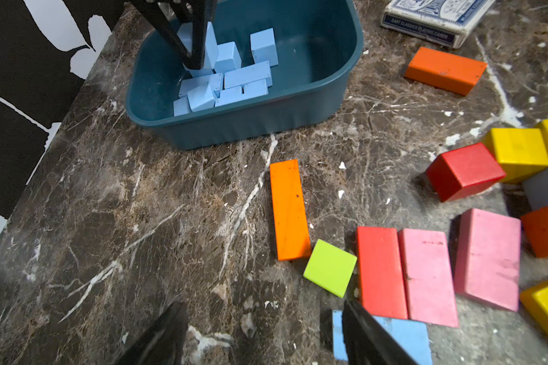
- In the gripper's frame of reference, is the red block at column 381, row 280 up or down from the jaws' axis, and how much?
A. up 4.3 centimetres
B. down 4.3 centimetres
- B
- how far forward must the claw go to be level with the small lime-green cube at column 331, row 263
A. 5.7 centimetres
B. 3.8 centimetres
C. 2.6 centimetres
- A
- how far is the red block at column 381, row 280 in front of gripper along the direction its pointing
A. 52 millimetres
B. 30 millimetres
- A
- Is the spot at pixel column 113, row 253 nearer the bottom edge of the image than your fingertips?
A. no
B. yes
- A
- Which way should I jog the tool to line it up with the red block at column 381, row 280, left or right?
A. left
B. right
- B
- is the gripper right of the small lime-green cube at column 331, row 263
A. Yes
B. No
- B
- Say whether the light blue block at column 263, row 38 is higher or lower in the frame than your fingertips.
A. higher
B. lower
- A
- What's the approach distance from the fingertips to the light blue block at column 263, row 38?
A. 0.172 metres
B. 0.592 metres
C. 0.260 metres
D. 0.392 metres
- C
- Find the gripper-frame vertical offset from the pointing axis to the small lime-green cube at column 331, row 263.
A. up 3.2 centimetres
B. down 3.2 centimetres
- B
